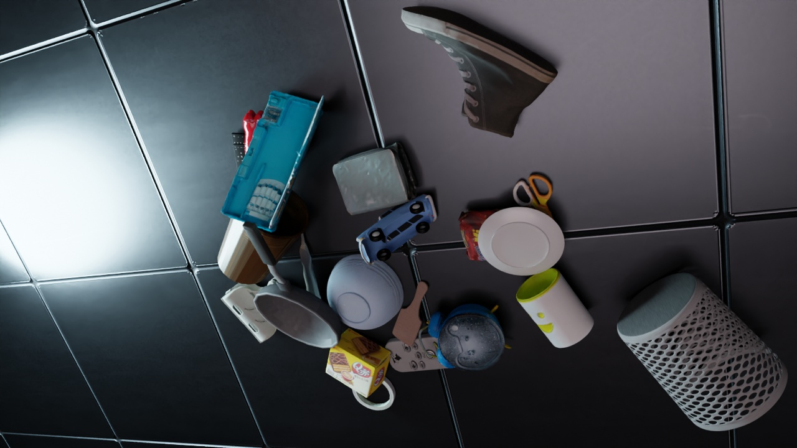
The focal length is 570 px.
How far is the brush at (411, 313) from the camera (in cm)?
107.5
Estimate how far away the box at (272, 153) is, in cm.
92.1
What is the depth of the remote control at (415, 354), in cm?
110.8
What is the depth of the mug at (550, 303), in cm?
94.1
